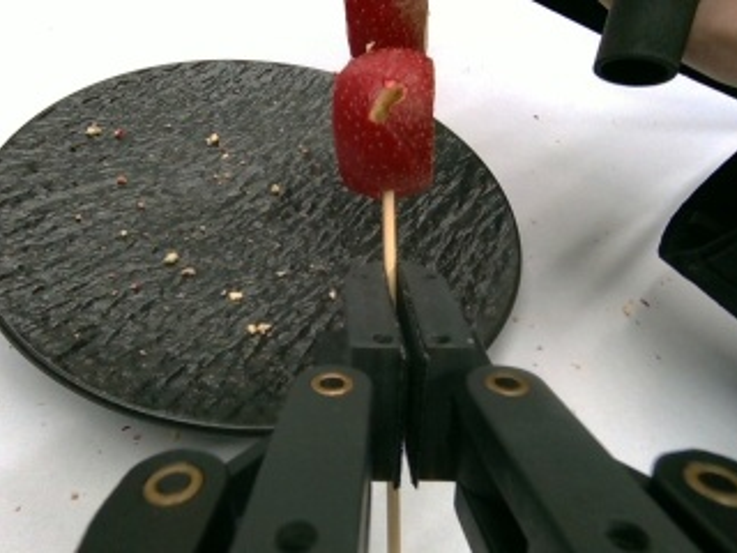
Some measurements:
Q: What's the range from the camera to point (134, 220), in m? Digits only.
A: 0.190
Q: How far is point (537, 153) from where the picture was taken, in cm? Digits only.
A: 30.2
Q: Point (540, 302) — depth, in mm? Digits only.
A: 220
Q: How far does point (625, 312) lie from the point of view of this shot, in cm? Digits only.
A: 22.6
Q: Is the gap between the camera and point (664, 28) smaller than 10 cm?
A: no
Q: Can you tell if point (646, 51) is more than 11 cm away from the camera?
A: yes
